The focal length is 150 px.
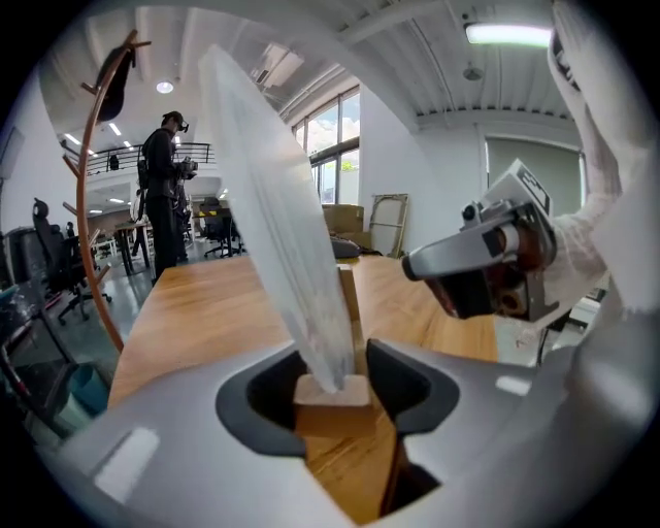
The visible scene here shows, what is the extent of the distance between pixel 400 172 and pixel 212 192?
6.073 metres

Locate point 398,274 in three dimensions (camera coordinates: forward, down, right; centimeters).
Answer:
(56.9, 4.3, 24.9)

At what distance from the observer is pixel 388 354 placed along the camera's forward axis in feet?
0.262

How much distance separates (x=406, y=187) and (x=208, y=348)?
9.842 feet

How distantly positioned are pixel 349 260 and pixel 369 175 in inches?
110.49

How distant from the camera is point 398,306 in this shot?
1.132ft

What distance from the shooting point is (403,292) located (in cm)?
41.9

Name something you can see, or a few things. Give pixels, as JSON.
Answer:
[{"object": "card stand", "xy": [276, 218]}]

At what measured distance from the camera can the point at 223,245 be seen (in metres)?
2.530

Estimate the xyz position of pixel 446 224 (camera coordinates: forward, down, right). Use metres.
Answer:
(2.052, -0.607, 1.728)

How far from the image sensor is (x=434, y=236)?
2.199 m

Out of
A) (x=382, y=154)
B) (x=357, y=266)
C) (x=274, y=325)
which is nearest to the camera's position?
(x=274, y=325)

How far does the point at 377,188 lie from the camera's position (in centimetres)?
277.8

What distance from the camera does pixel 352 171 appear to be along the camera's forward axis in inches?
137.87

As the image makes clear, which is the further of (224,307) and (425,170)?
(425,170)

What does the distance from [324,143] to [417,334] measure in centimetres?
520.0

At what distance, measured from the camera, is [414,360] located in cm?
6.8

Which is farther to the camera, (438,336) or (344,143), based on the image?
(344,143)
